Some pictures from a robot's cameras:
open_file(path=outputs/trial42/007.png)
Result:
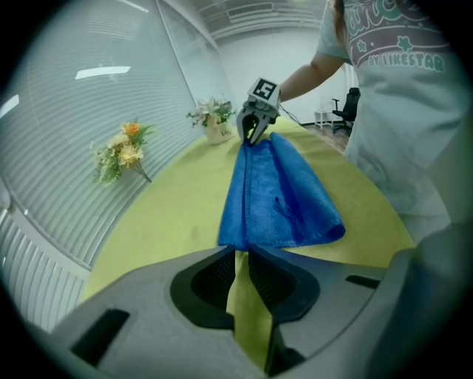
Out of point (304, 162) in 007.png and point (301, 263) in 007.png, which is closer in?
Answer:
Point (301, 263) in 007.png.
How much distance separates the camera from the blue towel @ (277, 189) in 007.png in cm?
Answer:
16.3 centimetres.
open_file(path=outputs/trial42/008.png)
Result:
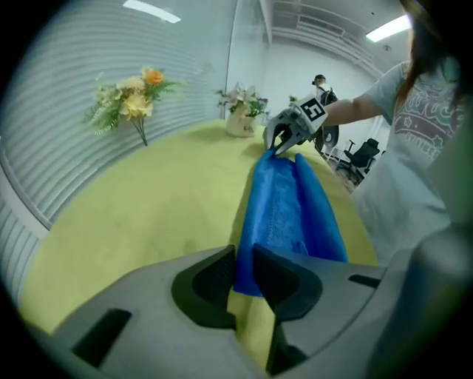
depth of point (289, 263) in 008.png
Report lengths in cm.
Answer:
6.3 centimetres.
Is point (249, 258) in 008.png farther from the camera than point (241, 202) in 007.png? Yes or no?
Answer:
No.
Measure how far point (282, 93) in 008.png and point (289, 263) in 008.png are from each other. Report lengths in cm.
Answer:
315.0 centimetres.
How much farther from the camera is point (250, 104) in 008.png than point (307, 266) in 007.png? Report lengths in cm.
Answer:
25.3 centimetres.
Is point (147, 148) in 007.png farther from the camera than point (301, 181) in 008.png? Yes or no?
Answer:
Yes.
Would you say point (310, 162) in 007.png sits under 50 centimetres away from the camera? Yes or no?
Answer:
Yes.
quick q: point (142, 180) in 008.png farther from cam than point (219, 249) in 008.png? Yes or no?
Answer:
Yes.
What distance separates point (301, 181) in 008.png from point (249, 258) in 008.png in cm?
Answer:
18.1 centimetres.
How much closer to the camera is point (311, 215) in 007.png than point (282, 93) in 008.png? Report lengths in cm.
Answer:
193.5 centimetres.
